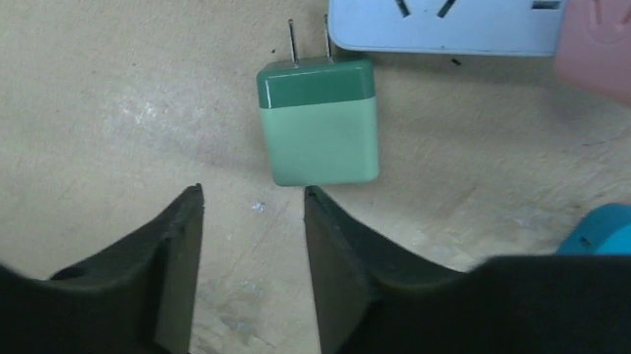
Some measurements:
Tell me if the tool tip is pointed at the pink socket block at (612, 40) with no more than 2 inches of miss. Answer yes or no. No
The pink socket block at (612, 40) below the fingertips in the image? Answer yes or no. No
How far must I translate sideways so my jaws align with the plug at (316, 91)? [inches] 0.9 inches to the right
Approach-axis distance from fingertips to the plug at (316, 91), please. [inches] 1.2 inches
